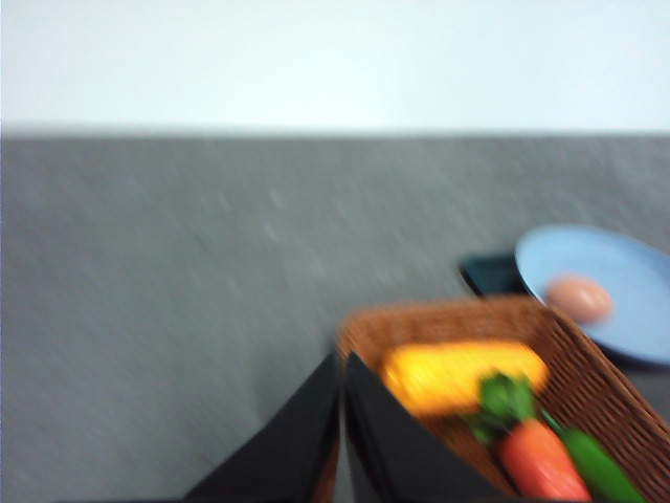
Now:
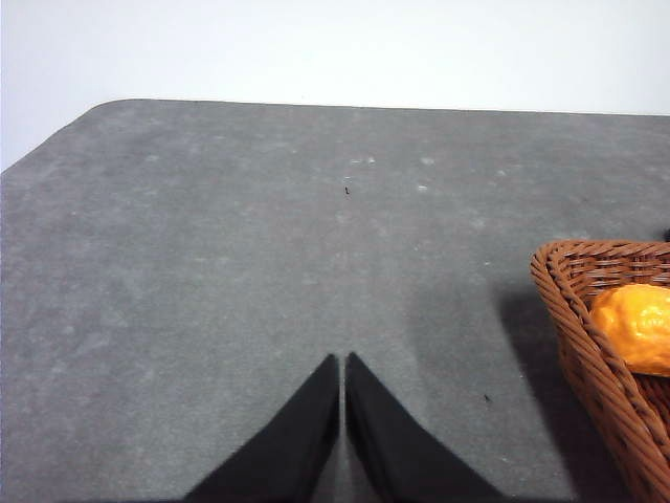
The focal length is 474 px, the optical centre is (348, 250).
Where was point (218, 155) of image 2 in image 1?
[64, 207]
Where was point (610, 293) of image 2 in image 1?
[396, 359]
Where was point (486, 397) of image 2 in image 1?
hidden
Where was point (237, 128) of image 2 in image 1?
[82, 168]
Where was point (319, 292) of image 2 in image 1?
[174, 364]
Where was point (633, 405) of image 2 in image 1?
hidden
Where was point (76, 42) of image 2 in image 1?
out of view
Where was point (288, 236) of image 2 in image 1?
[143, 303]
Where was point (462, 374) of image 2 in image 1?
hidden
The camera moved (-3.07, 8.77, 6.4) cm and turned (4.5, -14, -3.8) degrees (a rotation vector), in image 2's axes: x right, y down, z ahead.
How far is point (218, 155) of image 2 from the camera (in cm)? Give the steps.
Match in image 1: (64, 207)
Lens distortion: small
With the camera's turn undone = (64, 207) rotated by (-4.5, 14, 3.8) degrees = (206, 234)
Shift in y = 234 - 155 = 79 px
Pixels from centre = 234 - 250 = -16 px
Depth = (focal length * move down - pixels from centre * move ahead) / shift = (474 * 8.77 - (-16) * 6.4) / 79 = (4156.98 - (-102.4)) / 79 = 4259.38 / 79 = 53.9 cm
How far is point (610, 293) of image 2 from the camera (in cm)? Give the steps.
Match in image 1: (396, 359)
Lens distortion: small
With the camera's turn undone = (396, 359) rotated by (-4.5, 14, 3.8) degrees = (512, 414)
Shift in y = 414 - 293 = 121 px
Pixels from centre = 414 - 250 = 164 px
Depth = (focal length * move down - pixels from centre * move ahead) / shift = (474 * 8.77 - 164 * 6.4) / 121 = (4156.98 - 1049.6) / 121 = 3107.38 / 121 = 25.7 cm
